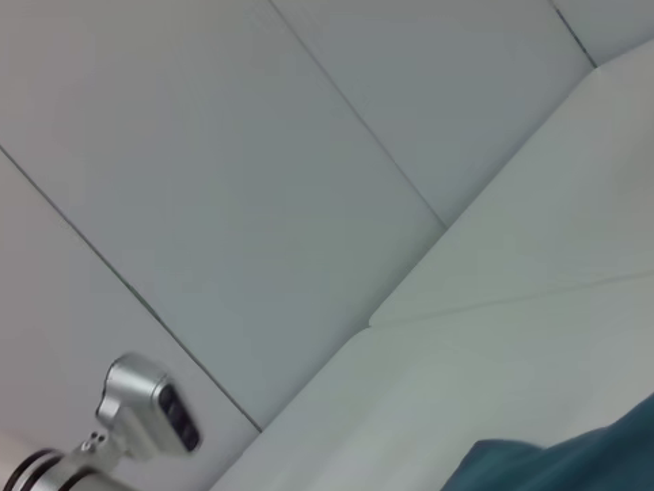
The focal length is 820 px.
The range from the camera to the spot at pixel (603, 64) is 132.8 centimeters.
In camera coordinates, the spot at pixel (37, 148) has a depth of 94.1 centimeters.
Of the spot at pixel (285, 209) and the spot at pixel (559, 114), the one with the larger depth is the spot at pixel (559, 114).
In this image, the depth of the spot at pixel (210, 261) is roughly 101.3 centimeters.
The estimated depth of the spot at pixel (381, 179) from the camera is 114.6 centimeters.
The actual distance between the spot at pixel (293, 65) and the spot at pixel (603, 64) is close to 53.4 centimeters.
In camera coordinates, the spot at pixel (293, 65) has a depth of 110.9 centimeters.
